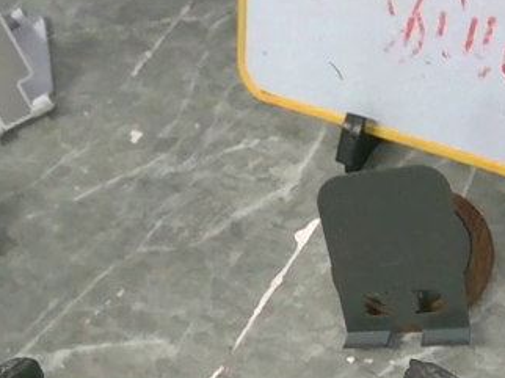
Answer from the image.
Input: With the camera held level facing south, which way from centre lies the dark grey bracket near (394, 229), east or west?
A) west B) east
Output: A
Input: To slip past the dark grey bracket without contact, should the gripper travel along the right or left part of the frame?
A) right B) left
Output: B
